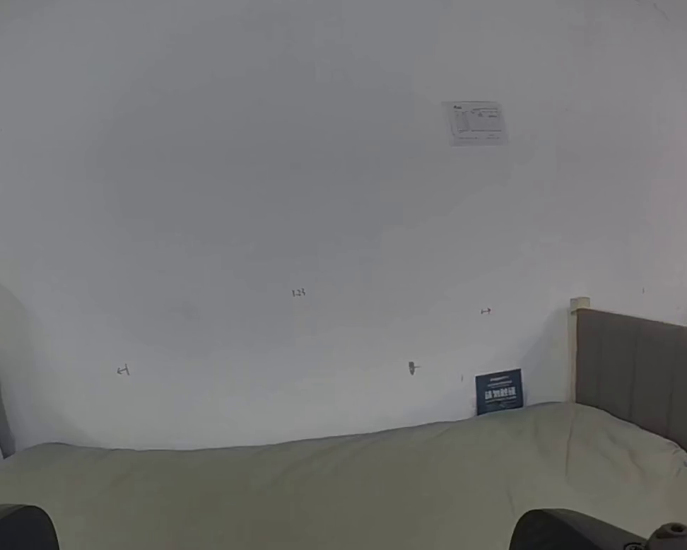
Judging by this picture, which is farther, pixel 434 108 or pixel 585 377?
pixel 434 108

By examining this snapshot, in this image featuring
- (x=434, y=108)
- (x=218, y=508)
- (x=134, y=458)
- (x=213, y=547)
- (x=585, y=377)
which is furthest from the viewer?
(x=434, y=108)

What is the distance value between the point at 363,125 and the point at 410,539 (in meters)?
1.170

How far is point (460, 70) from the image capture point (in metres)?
1.306

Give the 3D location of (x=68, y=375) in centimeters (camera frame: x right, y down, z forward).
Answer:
(-98.4, 34.6, 118.4)

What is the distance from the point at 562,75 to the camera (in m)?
1.335

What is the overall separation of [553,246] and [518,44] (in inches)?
30.77

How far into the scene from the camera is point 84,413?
118.3 centimetres

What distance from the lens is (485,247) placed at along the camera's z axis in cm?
129.9

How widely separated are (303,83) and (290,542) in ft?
4.308

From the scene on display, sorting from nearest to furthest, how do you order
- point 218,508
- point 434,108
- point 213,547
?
point 213,547 → point 218,508 → point 434,108

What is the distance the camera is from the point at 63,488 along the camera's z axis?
2.627ft

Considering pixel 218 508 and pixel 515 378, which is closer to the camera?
pixel 218 508

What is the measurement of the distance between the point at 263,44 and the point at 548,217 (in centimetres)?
115.4

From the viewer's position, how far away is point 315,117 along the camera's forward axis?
1266mm

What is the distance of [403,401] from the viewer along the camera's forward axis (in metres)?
1.268

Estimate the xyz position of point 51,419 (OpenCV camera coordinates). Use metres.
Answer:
(-1.093, 0.531, 1.172)

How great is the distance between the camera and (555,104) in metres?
1.330

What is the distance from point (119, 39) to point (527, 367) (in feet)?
6.310

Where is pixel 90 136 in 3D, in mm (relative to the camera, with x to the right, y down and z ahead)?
(-886, -525, 1204)

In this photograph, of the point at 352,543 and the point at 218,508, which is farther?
the point at 218,508

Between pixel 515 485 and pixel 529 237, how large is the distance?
0.842 meters

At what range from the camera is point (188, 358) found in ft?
3.997
